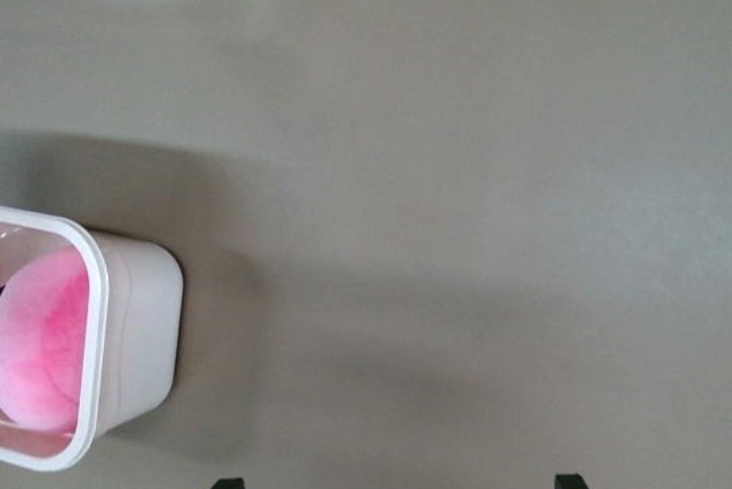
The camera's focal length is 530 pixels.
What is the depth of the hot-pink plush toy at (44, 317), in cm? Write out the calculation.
Real size: about 17.3 cm
Opposite edges: (44, 255), (44, 430)
Apparent size = 430 - 255 = 175 px
Distance from the camera = focal length * real size / apparent size = 530 * 17.3 / 175 = 52.4 cm
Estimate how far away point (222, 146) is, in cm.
57.5
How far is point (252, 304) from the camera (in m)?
0.581
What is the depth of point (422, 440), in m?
0.544
